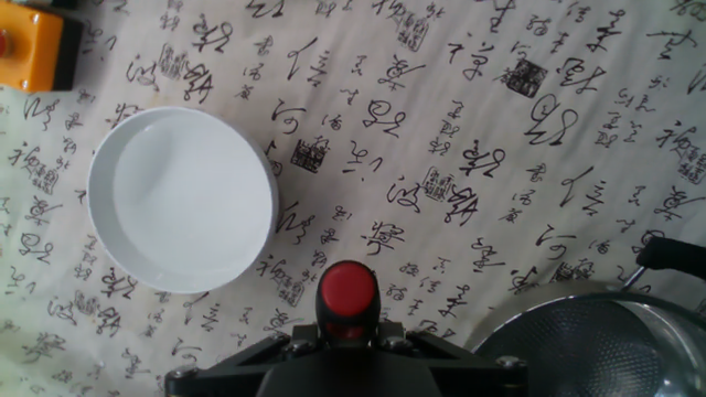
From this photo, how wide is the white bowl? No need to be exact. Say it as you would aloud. eighteen centimetres
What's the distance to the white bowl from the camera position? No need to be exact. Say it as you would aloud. fifty-three centimetres
